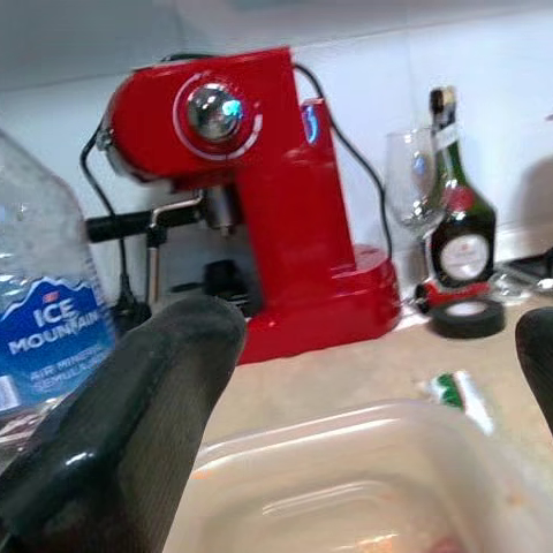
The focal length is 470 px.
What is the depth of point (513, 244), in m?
0.64
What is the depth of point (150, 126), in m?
0.40
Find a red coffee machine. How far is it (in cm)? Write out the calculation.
Pixel: (219, 127)
Edges: (187, 61), (307, 350)
Apparent size = sqrt((307 - 187)^2 + (350 - 61)^2) = 313 px
Physical size: about 27.6 cm
Depth = focal length * physical size / apparent size = 470 * 27.6 / 313 = 41.4 cm
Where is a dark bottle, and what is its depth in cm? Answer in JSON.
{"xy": [463, 241], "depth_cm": 54.1}
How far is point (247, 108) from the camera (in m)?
0.40
